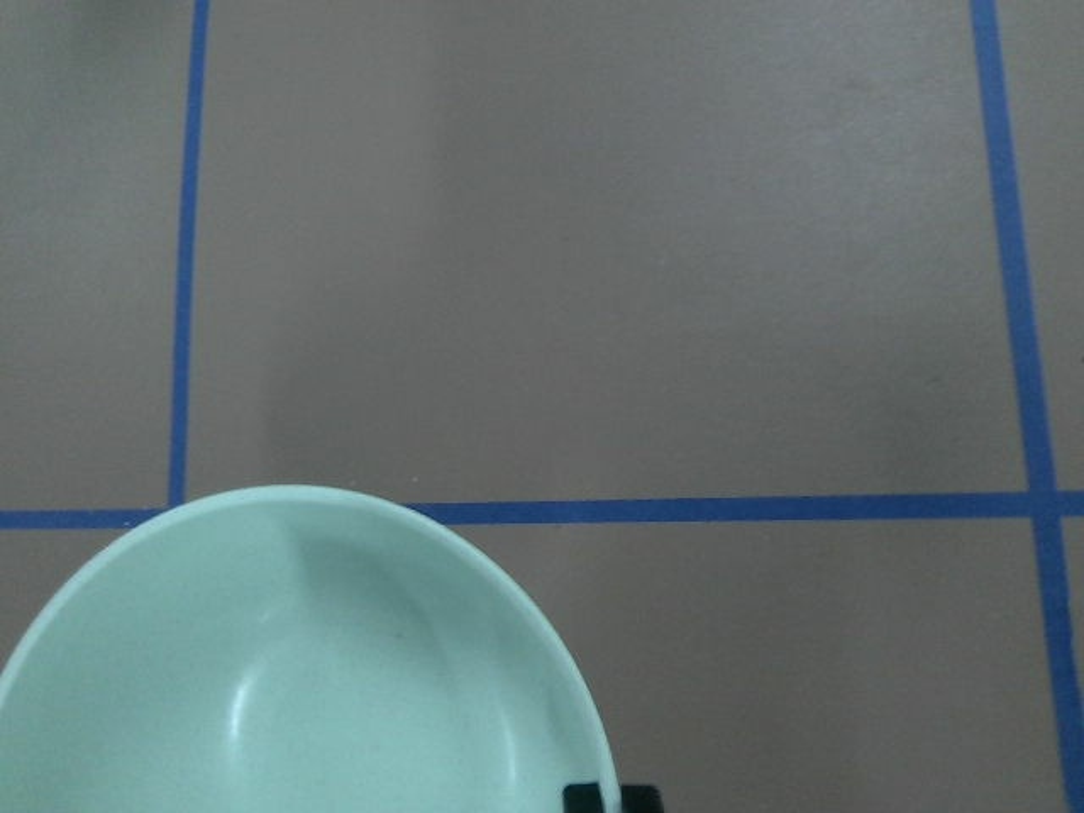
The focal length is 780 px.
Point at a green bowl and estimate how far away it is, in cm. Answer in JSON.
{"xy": [276, 647], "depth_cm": 20.6}
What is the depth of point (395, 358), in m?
0.378
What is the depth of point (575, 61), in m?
0.374
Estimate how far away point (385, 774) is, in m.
0.198
